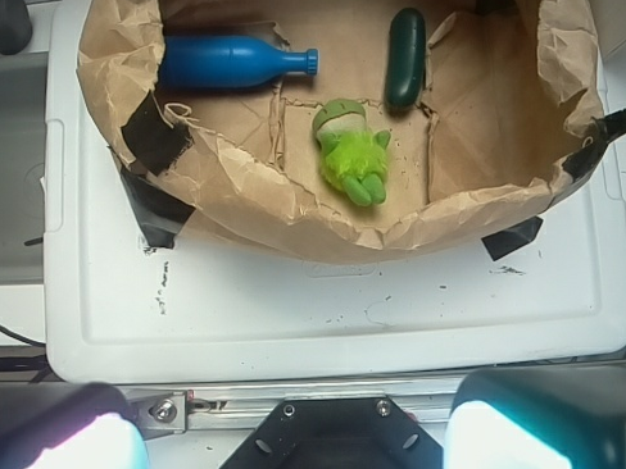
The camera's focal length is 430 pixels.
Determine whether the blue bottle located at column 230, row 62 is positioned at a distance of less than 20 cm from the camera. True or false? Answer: False
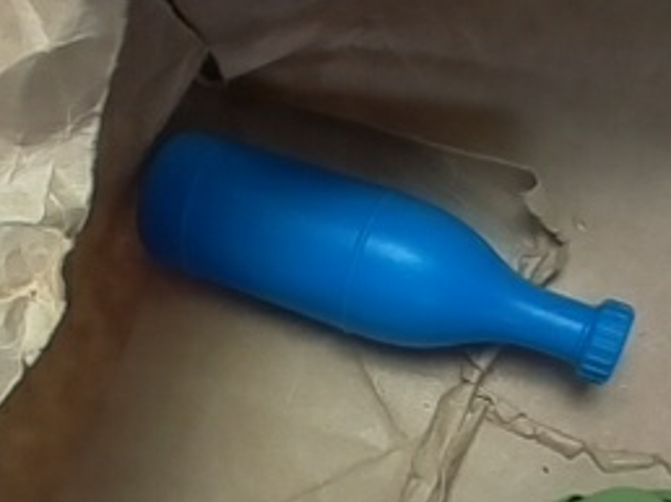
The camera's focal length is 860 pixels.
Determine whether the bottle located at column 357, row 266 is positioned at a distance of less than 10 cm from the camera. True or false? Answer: False
